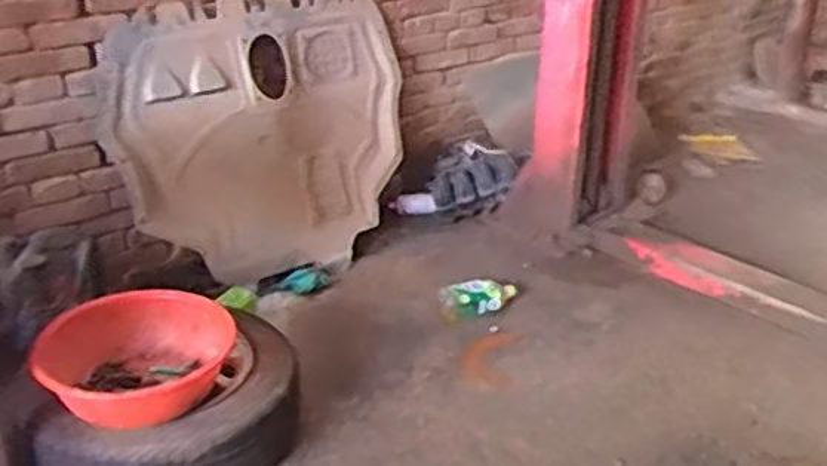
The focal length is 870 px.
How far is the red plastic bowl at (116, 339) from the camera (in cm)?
166.3
